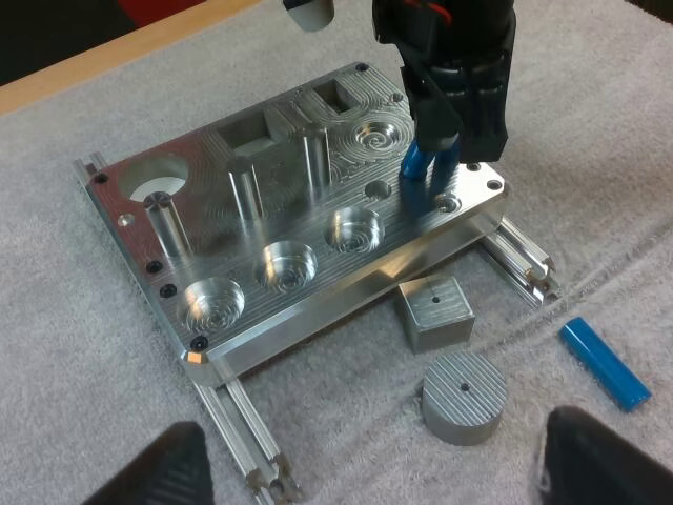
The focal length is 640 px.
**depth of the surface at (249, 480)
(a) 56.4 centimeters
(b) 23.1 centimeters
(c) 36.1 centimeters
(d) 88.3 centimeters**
(c) 36.1 centimeters

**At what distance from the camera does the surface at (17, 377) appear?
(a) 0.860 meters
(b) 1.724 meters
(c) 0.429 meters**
(c) 0.429 meters

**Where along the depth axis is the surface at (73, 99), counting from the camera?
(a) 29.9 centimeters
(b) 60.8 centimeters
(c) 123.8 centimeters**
(b) 60.8 centimeters

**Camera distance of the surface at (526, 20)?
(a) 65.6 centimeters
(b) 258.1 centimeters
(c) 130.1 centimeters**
(a) 65.6 centimeters

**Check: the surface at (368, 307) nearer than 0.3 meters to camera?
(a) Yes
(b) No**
(b) No

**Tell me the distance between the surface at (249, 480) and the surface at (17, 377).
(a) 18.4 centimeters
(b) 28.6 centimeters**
(a) 18.4 centimeters

